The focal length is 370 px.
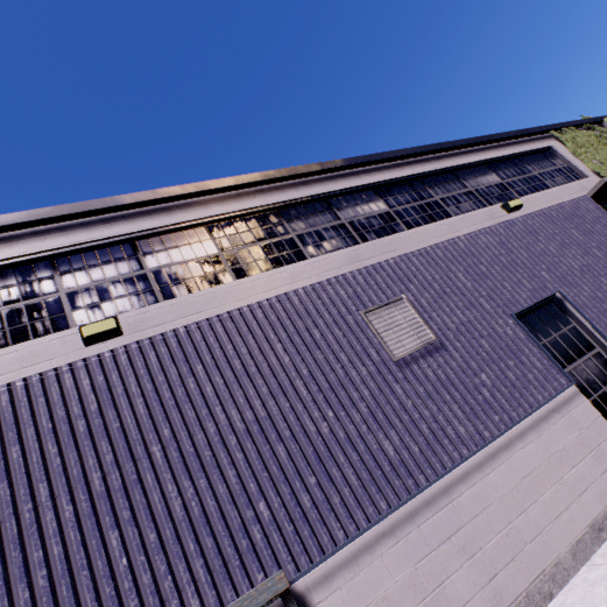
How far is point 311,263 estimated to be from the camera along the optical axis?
6.62 m

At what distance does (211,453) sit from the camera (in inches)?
175

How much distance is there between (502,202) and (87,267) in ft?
30.1

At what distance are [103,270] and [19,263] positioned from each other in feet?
3.70

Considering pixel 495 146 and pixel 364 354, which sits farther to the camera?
pixel 495 146

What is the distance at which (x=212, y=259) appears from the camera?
6414mm

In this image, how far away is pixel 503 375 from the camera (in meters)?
6.05

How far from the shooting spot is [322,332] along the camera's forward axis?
5813 millimetres

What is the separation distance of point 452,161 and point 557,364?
5731mm

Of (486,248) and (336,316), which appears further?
(486,248)

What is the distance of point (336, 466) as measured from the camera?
15.3 ft

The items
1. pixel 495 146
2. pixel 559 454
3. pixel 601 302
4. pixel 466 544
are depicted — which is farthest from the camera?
pixel 495 146

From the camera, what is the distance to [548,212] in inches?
363

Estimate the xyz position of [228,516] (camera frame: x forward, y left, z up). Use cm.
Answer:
(409, 85, -242)

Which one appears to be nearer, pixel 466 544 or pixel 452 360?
pixel 466 544

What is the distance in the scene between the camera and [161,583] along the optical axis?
3.62 meters

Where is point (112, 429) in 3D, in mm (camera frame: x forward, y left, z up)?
(4381, 2285, -1512)

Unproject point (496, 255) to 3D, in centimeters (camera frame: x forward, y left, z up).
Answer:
(784, -404, 98)

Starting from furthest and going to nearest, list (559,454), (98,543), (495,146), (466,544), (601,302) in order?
(495,146) > (601,302) > (559,454) > (466,544) > (98,543)

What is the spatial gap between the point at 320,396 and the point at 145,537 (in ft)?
8.63

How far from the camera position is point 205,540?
12.8ft

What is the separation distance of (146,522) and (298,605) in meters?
1.85

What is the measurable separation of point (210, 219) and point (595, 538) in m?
7.54
